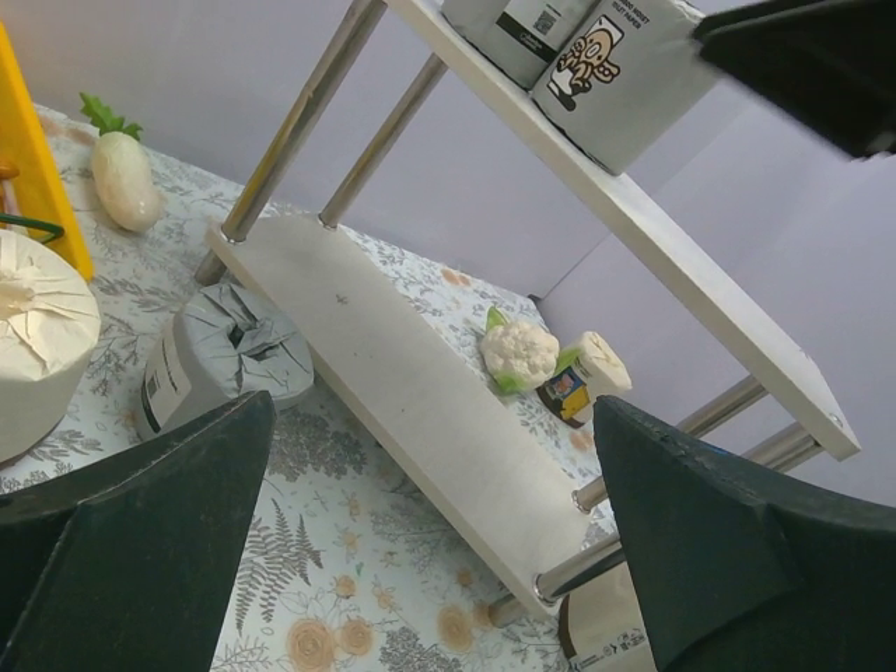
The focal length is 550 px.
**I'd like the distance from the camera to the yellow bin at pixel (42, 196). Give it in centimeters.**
45.4 cm.

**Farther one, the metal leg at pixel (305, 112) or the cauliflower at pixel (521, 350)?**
The cauliflower.

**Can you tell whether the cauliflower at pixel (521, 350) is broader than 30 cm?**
No.

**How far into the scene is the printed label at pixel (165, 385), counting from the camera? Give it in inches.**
15.6 in.

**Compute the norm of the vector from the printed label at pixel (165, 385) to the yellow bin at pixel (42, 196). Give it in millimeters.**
211 mm.

